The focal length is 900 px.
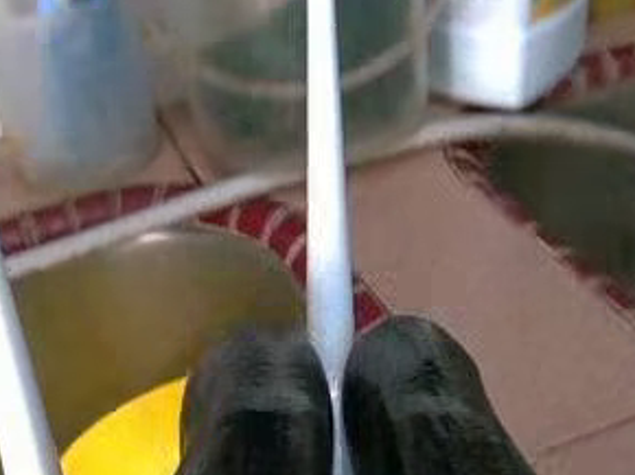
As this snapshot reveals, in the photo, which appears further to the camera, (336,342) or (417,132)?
(417,132)

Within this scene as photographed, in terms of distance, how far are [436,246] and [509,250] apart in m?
0.026

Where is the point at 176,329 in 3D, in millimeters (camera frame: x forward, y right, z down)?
(376, -62, 40)

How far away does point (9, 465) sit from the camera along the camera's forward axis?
0.098m

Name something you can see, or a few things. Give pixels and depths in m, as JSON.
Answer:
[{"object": "thin white stick", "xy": [322, 134], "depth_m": 0.129}]

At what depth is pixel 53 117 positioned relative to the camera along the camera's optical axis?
36.0cm

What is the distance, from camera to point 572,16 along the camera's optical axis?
0.411 metres

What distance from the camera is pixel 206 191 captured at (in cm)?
36.2

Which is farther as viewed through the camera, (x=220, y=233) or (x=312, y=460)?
(x=220, y=233)

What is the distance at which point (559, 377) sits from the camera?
10.45 inches

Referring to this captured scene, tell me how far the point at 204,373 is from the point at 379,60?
269 mm

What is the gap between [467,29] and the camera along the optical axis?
394mm

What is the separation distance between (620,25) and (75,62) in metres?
0.287

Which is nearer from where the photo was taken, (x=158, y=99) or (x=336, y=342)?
(x=336, y=342)

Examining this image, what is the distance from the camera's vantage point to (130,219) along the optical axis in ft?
1.180

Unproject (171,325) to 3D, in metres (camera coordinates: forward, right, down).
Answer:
(0.375, -0.064, 0.038)

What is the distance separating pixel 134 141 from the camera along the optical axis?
37.6 cm

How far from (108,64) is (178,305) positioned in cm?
10.3
